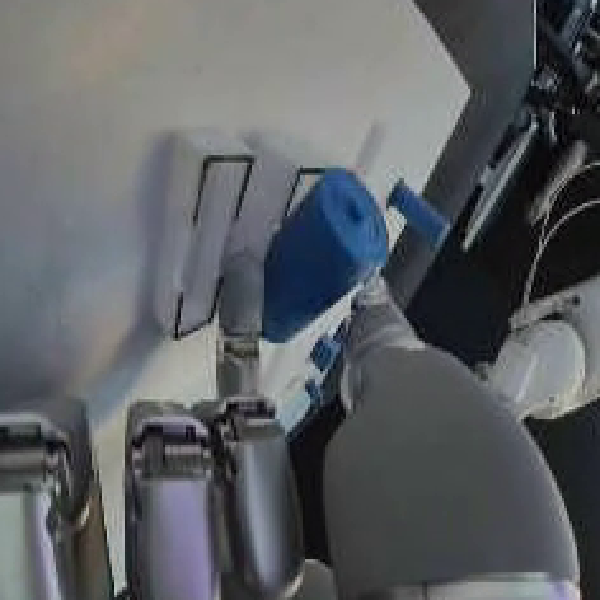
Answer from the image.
> The spot at (296, 138) vs the spot at (176, 69), which is nearer the lens?
the spot at (176, 69)
> What's the camera depth reading for the spot at (207, 184)? I need it in millimeters.
92 millimetres
> Between the spot at (359, 59) and the spot at (174, 67), what's closest to the camera?
the spot at (174, 67)
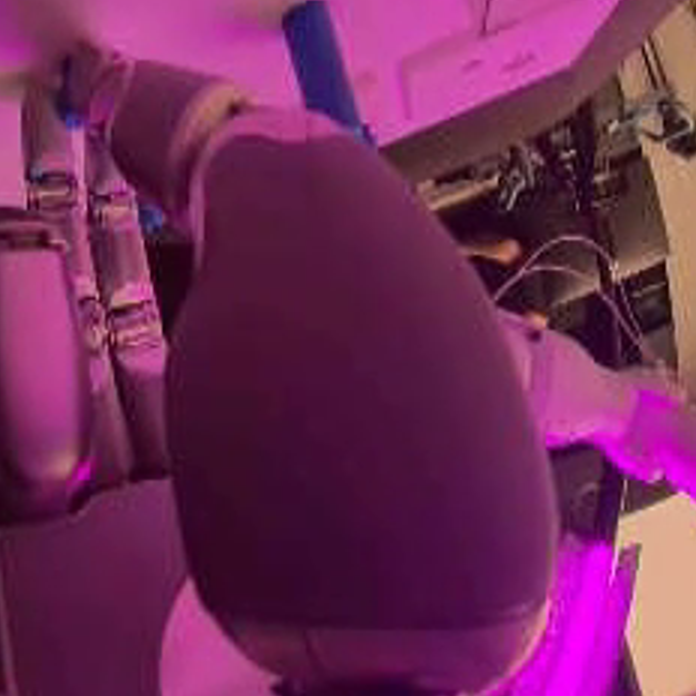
> The spot at (313, 49) vs the spot at (391, 79), which is nearer the lens?
the spot at (313, 49)
> What's the camera depth reading for the spot at (277, 52)? I need it in millimeters.
144 millimetres
> Between the spot at (430, 34) and the peg at (316, 61), what's closest to the camera?
the peg at (316, 61)
